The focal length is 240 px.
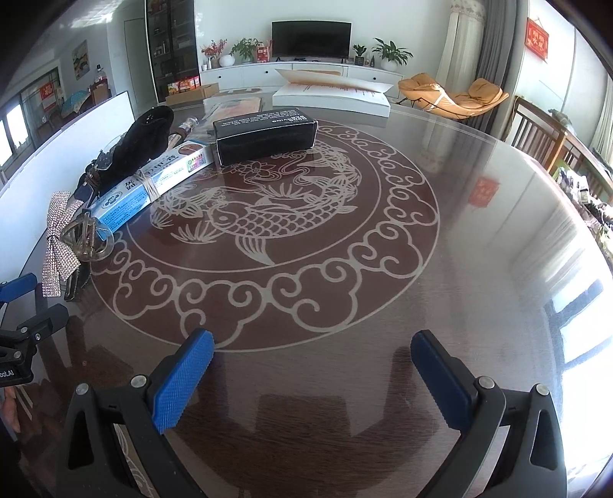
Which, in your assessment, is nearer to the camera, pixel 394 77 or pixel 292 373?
pixel 292 373

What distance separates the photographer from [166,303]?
125 millimetres

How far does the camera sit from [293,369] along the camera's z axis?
0.108 m

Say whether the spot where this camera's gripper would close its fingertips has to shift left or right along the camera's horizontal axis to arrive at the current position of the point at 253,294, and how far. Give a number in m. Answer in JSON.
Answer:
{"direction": "left", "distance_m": 0.034}

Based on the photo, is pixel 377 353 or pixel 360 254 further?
pixel 360 254

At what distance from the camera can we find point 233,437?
3.34 inches

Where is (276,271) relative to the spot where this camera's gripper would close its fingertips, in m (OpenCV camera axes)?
(-0.022, -0.031, 0.014)

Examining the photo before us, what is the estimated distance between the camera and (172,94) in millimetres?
2065

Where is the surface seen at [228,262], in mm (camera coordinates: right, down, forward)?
(-53, 0, 145)

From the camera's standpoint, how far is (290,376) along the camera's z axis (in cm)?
10.6

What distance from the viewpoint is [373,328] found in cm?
12.2

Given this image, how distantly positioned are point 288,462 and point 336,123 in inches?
14.61

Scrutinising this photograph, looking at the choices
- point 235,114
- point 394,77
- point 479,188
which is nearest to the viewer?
point 479,188

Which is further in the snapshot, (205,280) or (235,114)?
(235,114)

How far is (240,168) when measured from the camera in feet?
0.701

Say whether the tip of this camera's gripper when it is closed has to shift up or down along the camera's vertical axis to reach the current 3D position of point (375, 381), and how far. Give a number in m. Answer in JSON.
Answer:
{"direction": "down", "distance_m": 0.024}

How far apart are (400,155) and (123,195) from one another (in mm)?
297

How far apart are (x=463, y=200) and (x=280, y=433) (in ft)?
0.828

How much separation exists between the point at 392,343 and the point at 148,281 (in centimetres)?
16.0

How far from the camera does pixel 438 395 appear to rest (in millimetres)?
73

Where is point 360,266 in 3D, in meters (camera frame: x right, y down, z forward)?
(0.032, 0.003, 0.147)

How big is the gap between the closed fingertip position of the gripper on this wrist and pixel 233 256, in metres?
0.068

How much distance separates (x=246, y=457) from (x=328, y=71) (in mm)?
2866

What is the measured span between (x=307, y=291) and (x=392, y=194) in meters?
0.123

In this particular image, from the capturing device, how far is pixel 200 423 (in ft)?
0.285

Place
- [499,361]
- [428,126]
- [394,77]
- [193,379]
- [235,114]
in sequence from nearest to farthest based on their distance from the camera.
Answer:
1. [193,379]
2. [499,361]
3. [235,114]
4. [428,126]
5. [394,77]

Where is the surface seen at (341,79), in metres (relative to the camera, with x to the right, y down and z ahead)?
(0.059, -0.354, 0.351)
